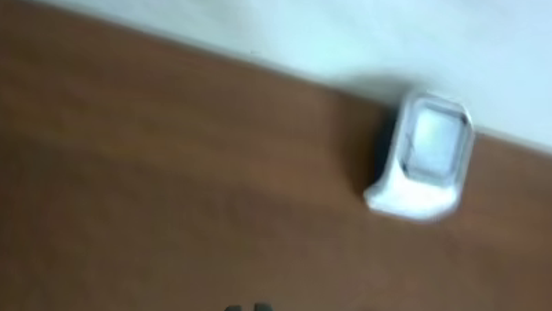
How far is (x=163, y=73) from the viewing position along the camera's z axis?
1.627ft

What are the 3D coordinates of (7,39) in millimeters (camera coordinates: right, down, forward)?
(-276, -120, 446)

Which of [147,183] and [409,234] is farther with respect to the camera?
[409,234]

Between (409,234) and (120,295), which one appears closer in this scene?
(120,295)

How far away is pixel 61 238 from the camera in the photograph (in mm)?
413

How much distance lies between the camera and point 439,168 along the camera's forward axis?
1.640ft

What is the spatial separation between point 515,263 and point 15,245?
1.942 ft

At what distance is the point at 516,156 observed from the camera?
648 millimetres

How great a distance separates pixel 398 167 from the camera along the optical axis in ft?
1.585

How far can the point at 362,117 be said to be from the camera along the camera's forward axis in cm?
57.3

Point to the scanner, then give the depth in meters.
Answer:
[423, 156], 0.493 meters

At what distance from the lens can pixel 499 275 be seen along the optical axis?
579 mm

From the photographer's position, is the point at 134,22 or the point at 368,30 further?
the point at 134,22

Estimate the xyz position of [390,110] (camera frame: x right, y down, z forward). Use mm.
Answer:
(147, -57, 591)

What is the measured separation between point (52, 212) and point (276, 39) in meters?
0.290

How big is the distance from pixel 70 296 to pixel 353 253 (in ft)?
0.992

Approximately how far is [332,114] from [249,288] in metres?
0.232

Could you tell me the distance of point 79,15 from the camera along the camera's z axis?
0.481m
